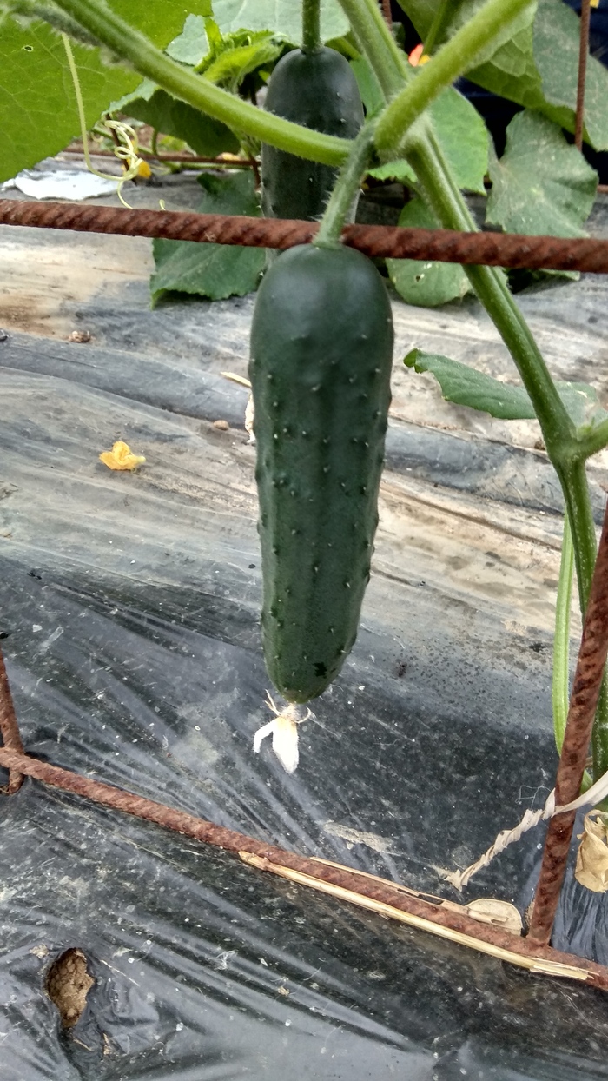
Estimate the true distance between the hanging cucumber at <318, 453> and the second cucumber at <315, 109>. Measure in centimetres. Roughly is fine.
15 centimetres.
closer one? the second cucumber at <315, 109> / the hanging cucumber at <318, 453>
The hanging cucumber.
Is the gap between the camera and the cucumber stem at <562, 637> smaller than 110 centimetres?
Yes.
Does the spot at <75, 624> appear deeper in the image than the spot at <309, 411>?
Yes.
What's the depth of the spot at <128, 812> in this frame? Measure in centimetres. Roughly is fine.
58 centimetres.
